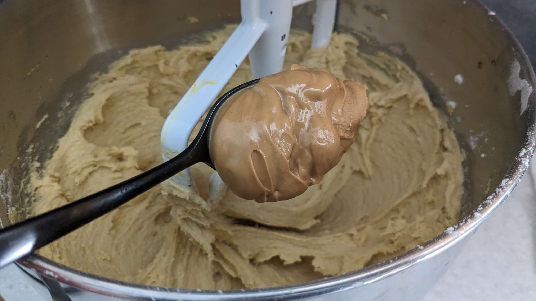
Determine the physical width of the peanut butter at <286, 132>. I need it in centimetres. 4.1 centimetres
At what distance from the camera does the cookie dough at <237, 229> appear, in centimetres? 20.2 centimetres
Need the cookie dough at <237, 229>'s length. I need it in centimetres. 20.5 centimetres
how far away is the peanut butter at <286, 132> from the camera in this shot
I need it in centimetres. 14.9 centimetres
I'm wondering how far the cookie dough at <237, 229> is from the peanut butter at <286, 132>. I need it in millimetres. 71 millimetres
